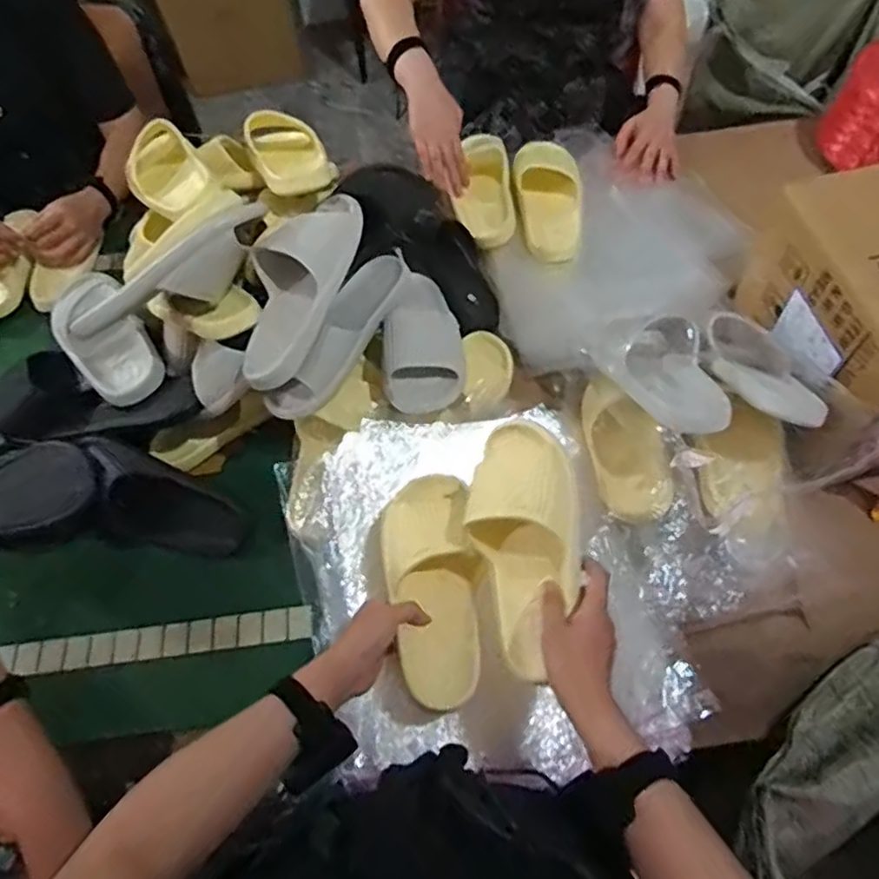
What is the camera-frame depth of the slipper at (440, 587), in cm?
63.8
